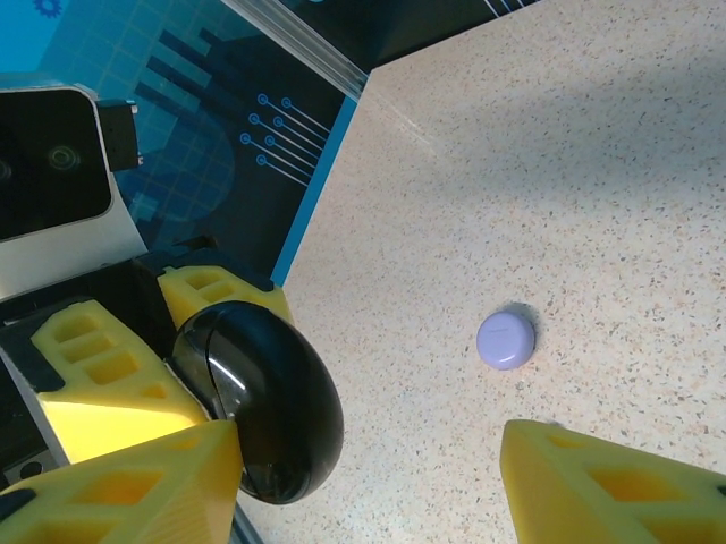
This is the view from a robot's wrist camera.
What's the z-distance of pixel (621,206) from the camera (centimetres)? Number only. 34.5
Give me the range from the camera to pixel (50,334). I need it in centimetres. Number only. 12.1
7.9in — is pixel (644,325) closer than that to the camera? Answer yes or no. No.
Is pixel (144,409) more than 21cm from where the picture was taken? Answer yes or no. No.
